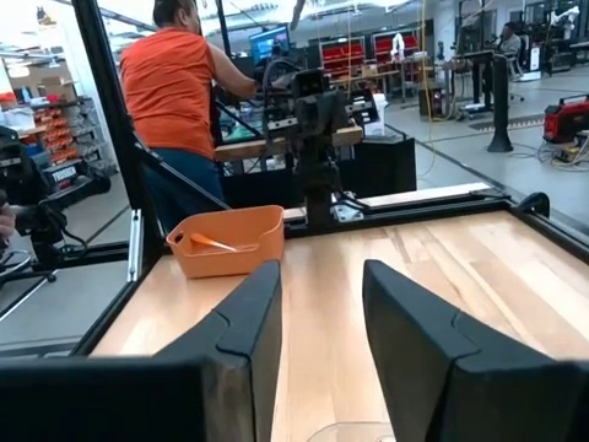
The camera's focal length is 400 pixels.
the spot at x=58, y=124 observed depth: 190 inches
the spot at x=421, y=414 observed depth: 3 inches
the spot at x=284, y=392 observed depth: 17 inches
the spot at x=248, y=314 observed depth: 3 inches
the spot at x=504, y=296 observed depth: 21 inches
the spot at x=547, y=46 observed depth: 198 inches
